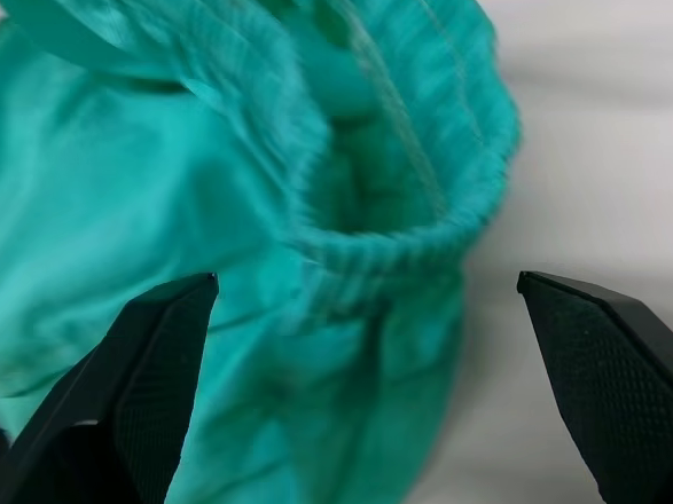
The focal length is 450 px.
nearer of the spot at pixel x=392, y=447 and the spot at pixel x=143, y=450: The spot at pixel x=143, y=450
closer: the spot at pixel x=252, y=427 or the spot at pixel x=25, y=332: The spot at pixel x=252, y=427
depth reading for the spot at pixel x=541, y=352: 0.096 meters
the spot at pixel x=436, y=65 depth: 0.105 meters
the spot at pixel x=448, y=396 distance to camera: 0.110 meters
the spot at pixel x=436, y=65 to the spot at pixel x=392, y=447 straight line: 0.091 meters
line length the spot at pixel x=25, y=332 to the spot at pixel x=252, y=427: 0.082 meters
